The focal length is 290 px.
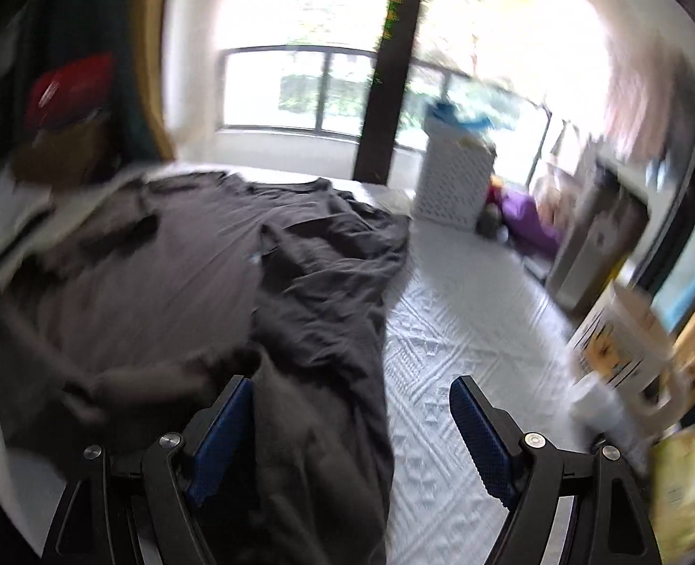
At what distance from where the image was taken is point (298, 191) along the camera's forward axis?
0.41 metres

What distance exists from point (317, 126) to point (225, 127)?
2.247 ft

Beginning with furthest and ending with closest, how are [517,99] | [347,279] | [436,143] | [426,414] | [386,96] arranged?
1. [517,99]
2. [386,96]
3. [436,143]
4. [347,279]
5. [426,414]

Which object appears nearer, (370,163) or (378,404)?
(378,404)

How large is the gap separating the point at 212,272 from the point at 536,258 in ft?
1.26

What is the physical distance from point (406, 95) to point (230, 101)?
1818 millimetres

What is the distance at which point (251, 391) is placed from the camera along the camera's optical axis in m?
0.11

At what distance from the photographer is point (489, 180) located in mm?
342

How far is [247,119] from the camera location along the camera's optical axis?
5.758ft

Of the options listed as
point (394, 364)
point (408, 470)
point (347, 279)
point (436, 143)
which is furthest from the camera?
point (436, 143)

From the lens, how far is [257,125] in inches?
70.21

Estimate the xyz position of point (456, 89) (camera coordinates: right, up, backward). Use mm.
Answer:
(661, 1213, -1450)

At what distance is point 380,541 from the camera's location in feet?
0.32

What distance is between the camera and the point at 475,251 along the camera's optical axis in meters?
0.34

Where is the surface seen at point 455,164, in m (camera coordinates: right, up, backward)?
(0.137, 0.154, -0.341)

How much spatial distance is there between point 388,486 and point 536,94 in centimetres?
216.5

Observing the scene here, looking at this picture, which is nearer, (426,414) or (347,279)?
(426,414)

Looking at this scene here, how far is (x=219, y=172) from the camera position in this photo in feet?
1.42

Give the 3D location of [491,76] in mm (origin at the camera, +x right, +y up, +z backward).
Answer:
(878, 1307, -1340)

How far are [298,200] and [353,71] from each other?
65.33 inches

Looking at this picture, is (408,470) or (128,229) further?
(128,229)

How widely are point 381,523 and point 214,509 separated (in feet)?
0.27

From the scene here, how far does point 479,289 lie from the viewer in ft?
0.92
